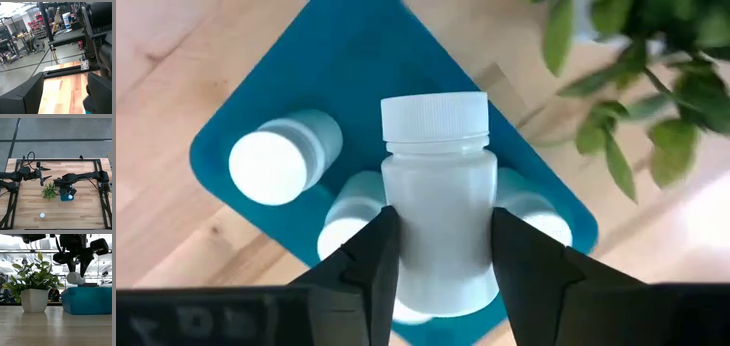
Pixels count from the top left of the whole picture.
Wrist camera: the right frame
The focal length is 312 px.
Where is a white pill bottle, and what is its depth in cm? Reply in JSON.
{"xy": [436, 201], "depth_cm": 9.2}
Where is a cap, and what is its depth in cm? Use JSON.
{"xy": [435, 113], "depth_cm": 8.9}
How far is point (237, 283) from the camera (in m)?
0.240
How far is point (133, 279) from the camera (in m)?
0.236
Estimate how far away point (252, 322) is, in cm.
3.4
